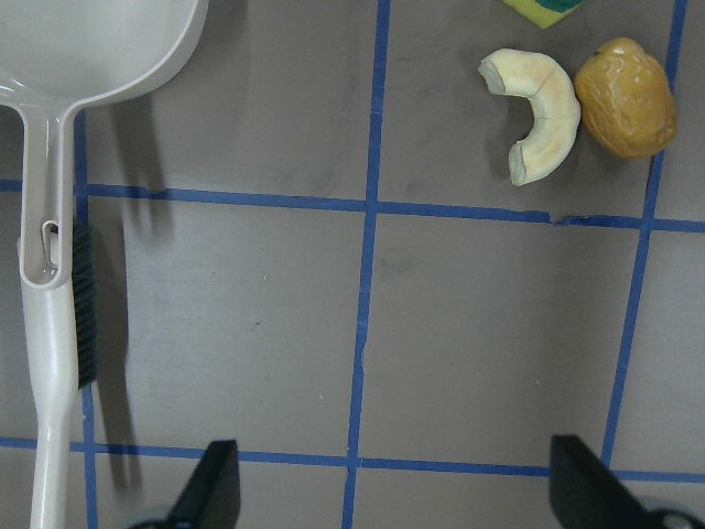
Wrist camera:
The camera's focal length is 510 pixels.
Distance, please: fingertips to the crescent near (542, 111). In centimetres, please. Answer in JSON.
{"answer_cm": 32.8}
